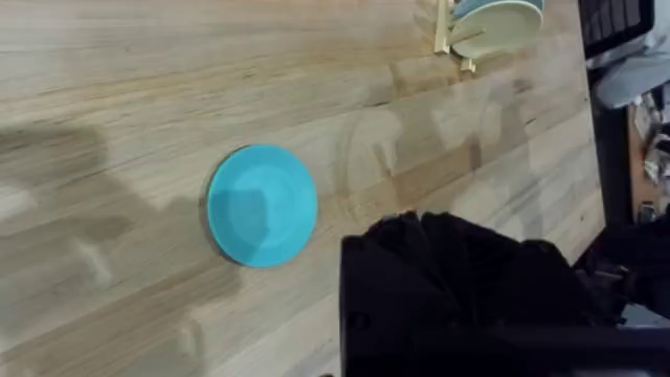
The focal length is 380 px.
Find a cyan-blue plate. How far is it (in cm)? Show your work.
Location: (262, 192)
Edges: (262, 145), (262, 266)
Size in pixels = 266 − 145 = 121 px
Physical size ≈ 11.4 cm
Distance = focal length × physical size / size in pixels = 380 × 11.4 / 121 = 35.8 cm
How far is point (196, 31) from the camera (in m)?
0.329
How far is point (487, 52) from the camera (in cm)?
55.7
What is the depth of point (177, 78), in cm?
31.8
